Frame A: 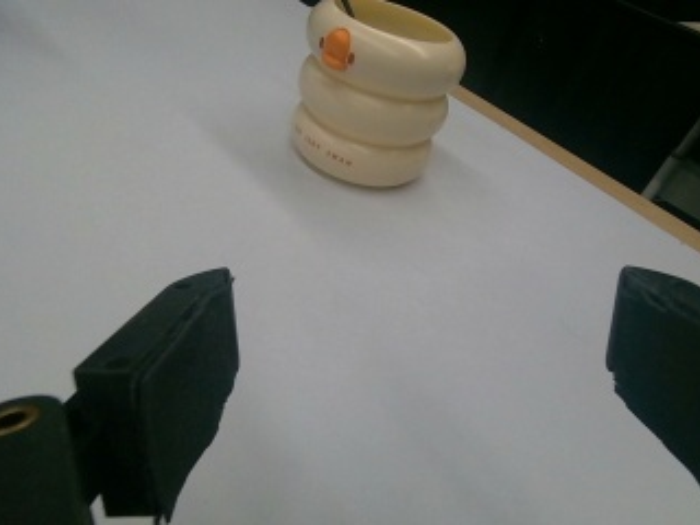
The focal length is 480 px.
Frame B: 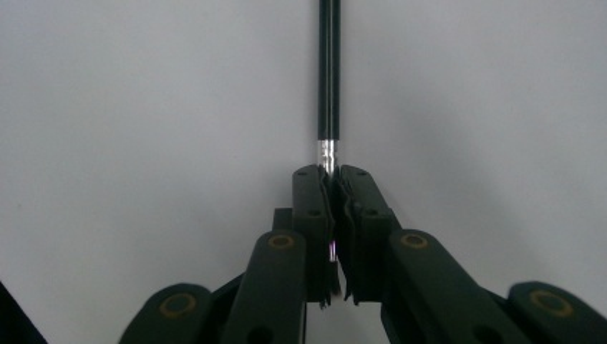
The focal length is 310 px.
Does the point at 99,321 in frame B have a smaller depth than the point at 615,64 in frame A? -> Yes.
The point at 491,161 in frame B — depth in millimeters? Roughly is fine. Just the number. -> 116
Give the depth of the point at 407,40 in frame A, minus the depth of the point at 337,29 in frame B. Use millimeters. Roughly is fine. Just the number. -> 160
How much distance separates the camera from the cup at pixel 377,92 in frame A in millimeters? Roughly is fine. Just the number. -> 282
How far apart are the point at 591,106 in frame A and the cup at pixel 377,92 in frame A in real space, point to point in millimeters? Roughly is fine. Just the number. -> 1552
